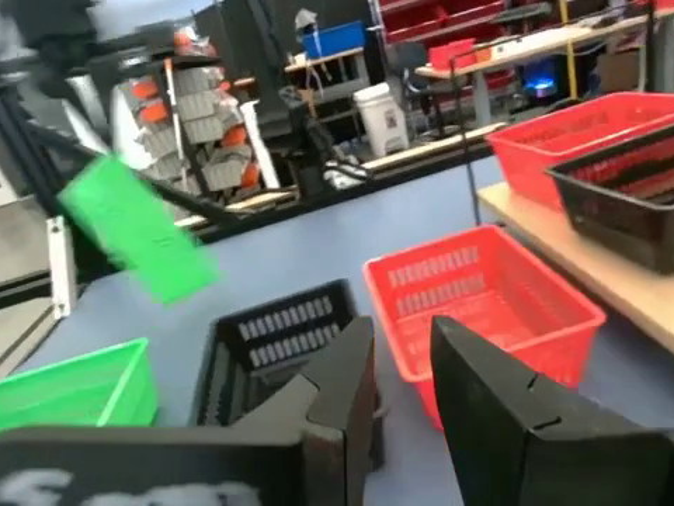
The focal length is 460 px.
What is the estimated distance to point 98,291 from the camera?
62.8 cm

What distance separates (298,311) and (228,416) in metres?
0.09

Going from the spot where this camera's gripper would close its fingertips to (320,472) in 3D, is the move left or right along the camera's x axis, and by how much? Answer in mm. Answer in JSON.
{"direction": "left", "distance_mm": 17}

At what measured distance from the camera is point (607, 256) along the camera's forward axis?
11.58 inches

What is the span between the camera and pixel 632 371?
0.26 meters

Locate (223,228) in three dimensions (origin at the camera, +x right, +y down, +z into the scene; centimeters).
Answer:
(-16.6, -3.6, 67.9)

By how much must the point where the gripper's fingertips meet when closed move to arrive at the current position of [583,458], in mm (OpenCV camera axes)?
(10, 2, -63)

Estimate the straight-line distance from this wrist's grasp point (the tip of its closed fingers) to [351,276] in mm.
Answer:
356

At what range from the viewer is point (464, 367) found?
0.262ft

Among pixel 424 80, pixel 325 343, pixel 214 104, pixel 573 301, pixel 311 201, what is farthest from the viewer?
pixel 424 80

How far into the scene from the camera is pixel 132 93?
93.55 inches

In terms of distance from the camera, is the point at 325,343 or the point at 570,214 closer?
the point at 570,214

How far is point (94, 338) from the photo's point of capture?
1.655 feet

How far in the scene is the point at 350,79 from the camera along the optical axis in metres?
3.79

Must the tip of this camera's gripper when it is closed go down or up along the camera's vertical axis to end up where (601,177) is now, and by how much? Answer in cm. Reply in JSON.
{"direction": "up", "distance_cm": 7.4}

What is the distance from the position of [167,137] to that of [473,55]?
1.63 m

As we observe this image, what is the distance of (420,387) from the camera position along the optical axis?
231mm

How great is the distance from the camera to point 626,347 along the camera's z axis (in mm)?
275

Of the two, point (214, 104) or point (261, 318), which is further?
point (214, 104)

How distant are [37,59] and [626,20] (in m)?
2.67

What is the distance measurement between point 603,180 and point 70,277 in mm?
638

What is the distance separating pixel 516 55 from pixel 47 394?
2.40m

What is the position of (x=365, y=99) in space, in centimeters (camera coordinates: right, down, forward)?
(22.5, -118.1, 349.0)

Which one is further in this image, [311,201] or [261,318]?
[311,201]

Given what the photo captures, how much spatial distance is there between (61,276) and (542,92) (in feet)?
10.92

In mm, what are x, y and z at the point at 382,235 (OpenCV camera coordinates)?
(54, -20, 531)

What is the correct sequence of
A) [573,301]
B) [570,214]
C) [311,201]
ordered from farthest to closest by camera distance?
[311,201] → [570,214] → [573,301]
